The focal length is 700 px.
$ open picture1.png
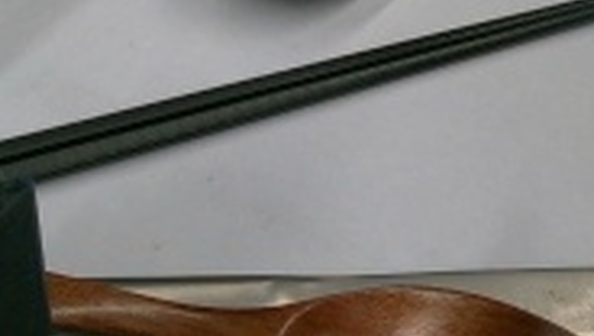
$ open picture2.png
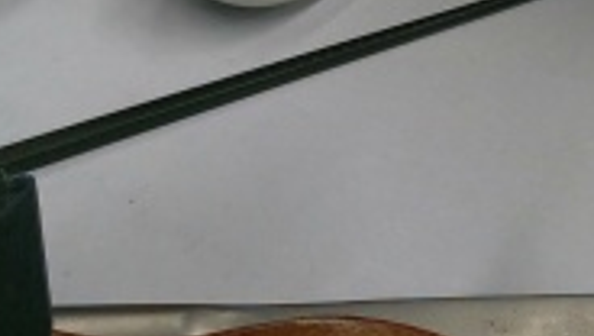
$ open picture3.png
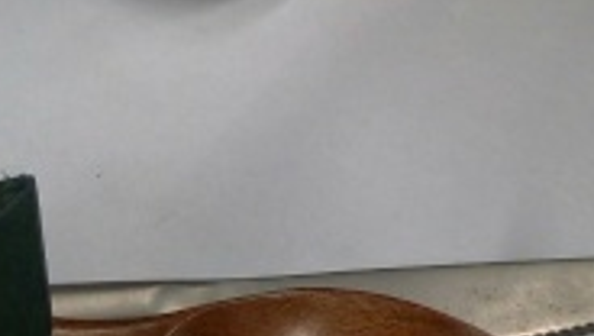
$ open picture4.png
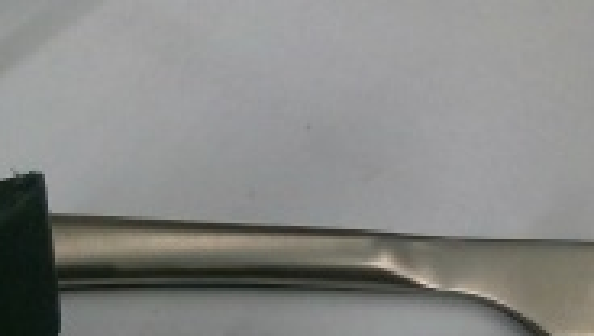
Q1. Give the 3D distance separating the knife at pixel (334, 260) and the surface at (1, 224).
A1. 73 mm

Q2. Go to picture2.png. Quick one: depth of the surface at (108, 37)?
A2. 192 mm

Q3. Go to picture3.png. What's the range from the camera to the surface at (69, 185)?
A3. 149 mm

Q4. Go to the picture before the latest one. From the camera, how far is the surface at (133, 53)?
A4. 175 mm

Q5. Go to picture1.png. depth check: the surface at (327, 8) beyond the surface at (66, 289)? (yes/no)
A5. Yes

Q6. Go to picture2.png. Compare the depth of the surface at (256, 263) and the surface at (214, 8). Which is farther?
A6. The surface at (214, 8)

